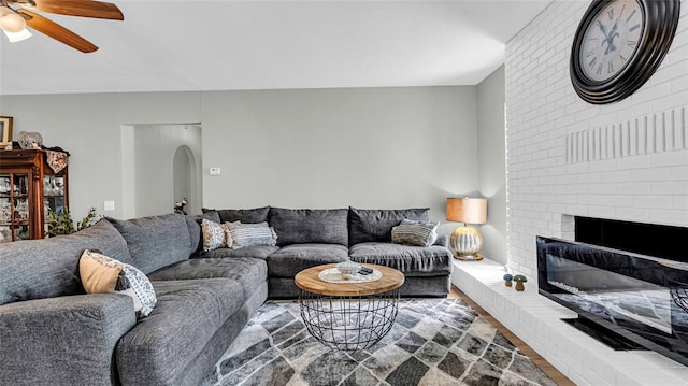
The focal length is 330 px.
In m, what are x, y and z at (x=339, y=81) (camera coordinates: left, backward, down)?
(0.06, -4.07, -1.38)

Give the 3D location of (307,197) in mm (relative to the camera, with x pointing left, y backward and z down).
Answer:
(481, -4398, 57)

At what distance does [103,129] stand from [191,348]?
13.4 ft

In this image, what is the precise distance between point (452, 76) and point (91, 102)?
4700 mm

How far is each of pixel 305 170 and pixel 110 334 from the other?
10.5 ft

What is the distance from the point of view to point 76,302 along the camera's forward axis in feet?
4.42

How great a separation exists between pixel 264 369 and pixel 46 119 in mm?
4706

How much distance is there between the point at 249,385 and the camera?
1818 millimetres

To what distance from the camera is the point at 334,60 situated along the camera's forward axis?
343 centimetres

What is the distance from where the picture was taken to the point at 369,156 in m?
4.38

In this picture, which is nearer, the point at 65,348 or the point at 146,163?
the point at 65,348

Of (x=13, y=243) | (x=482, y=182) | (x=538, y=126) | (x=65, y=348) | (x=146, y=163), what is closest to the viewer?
(x=65, y=348)

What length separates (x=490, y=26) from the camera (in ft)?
9.08

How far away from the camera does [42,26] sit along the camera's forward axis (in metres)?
2.01

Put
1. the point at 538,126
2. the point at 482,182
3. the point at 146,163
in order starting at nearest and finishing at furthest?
the point at 538,126 → the point at 482,182 → the point at 146,163

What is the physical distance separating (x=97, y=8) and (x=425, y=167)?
3.57 metres

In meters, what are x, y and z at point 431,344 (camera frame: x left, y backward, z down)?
(-0.61, -2.27, 1.05)

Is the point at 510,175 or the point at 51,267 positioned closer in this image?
the point at 51,267

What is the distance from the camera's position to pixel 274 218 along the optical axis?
12.8 ft

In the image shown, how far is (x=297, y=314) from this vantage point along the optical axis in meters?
2.85

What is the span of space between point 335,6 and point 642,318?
2.65 m

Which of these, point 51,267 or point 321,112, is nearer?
point 51,267

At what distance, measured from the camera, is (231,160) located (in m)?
4.39
